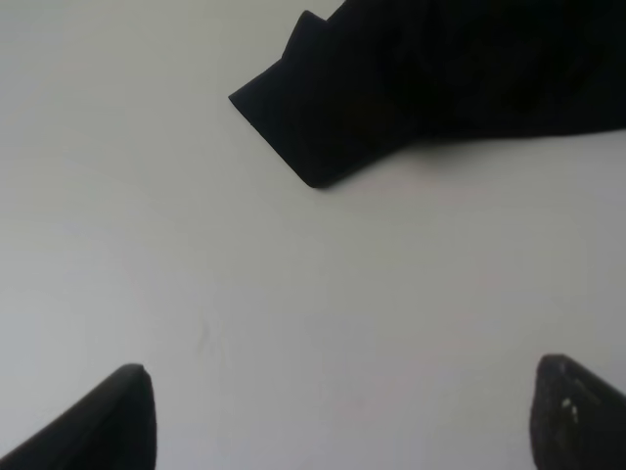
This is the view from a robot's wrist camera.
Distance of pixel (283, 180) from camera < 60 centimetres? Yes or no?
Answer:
Yes
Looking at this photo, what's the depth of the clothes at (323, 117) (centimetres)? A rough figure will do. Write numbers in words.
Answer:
Forty-one centimetres
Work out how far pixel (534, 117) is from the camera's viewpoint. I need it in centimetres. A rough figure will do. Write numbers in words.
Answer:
Forty-two centimetres
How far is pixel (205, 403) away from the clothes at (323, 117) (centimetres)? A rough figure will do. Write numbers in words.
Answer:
Twenty centimetres
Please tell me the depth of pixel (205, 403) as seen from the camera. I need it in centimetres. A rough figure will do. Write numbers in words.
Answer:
Thirty-six centimetres
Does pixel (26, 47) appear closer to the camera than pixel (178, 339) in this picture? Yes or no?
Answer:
No
